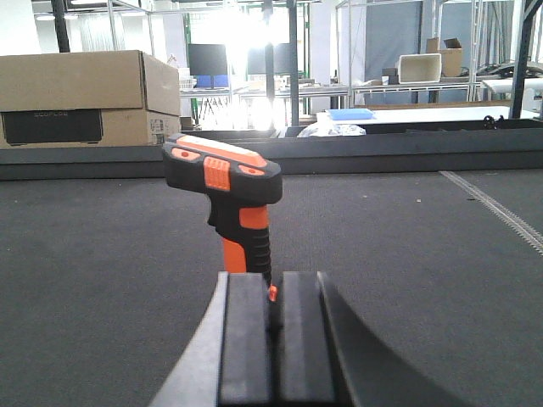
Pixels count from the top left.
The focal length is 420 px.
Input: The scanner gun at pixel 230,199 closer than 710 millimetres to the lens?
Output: Yes
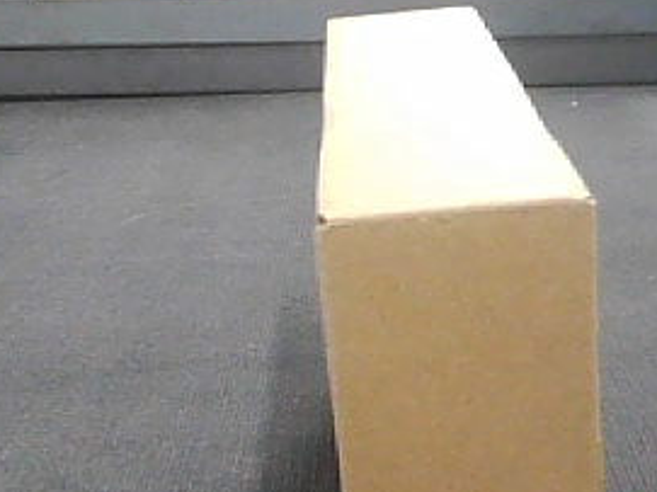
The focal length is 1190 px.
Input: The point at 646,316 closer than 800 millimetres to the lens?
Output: Yes
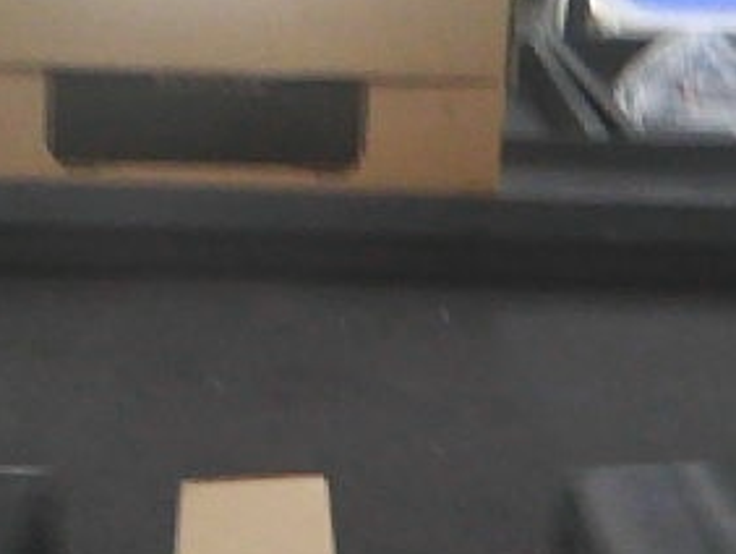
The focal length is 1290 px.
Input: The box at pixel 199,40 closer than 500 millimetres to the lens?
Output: No
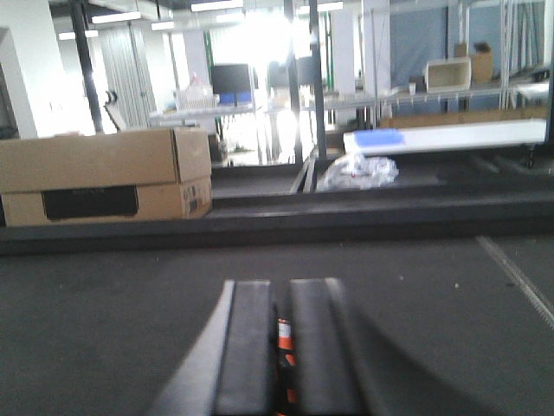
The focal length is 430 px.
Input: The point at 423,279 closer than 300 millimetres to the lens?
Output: No
